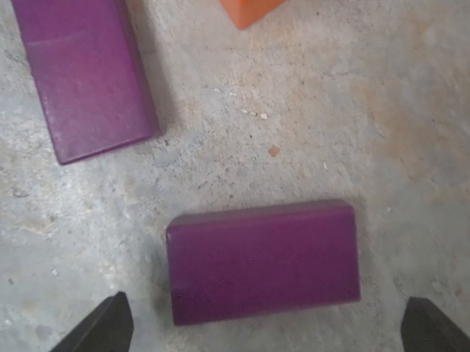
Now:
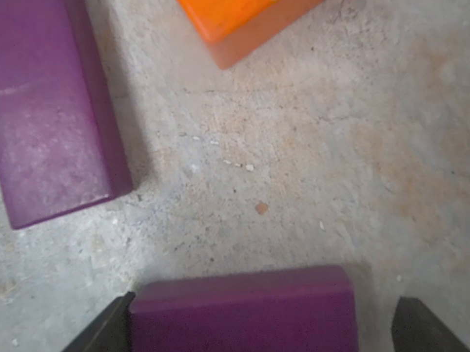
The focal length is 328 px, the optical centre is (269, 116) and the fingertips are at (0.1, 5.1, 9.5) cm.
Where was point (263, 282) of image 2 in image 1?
[279, 209]
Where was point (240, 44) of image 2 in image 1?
[261, 5]
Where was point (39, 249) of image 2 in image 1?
[75, 188]
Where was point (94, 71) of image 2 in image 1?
[128, 27]
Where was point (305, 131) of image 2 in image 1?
[312, 85]
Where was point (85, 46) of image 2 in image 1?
[119, 4]
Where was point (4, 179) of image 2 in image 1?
[51, 120]
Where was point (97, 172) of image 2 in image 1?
[137, 115]
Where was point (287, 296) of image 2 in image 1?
[300, 218]
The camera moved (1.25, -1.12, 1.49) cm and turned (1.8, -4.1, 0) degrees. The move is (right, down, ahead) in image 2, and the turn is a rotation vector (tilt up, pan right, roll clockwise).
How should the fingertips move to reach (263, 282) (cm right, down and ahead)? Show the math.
In image 1: (279, 209)
Lens distortion: small
With the camera's turn undone = (279, 209) rotated by (-1.8, 4.1, 0) degrees = (303, 221)
Shift in y = 221 - 282 = -61 px
Pixels from centre = 221 - 116 = 105 px
Depth = (focal length * move down - pixels from centre * move ahead) / shift = (328 * (-1.12) - 105 * 1.49) / (-61) = (-367.36 - 156.45) / (-61) = -523.81 / (-61) = 8.6 cm
Right of the camera ~ -0.1 cm
Down from the camera ~ 4.0 cm
From the fingertips = (right, down, depth) - fingertips = (-0.1, 4.0, 8.6) - (0.1, 5.1, 9.5) = (-0.2, -1.1, -0.9) cm
If I closed now, would that point be between the fingertips? maybe
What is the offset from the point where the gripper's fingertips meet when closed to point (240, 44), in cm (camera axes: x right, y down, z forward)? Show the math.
In image 1: (261, 5)
Lens distortion: small
With the camera's turn undone = (261, 5) rotated by (-1.8, 4.1, 0) degrees = (284, 16)
Shift in x = 284 - 240 = 44 px
Pixels from centre = 284 - 269 = 15 px
Depth = (focal length * move right - pixels from centre * move ahead) / shift = (328 * 1.25 - 15 * 1.49) / 44 = (410 - 22.35) / 44 = 387.65 / 44 = 8.8 cm
Right of the camera = (x - centre x) * depth / focal length = (240 - 269) * 8.8 / 328 = -0.8 cm
Down from the camera = (y - centre y) * depth / focal length = (44 - 116) * 8.8 / 328 = -1.9 cm
From the fingertips = (right, down, depth) - fingertips = (-0.8, -1.9, 8.8) - (0.1, 5.1, 9.5) = (-0.9, -7.0, -0.7) cm
If I closed now, would that point be between the fingertips? no
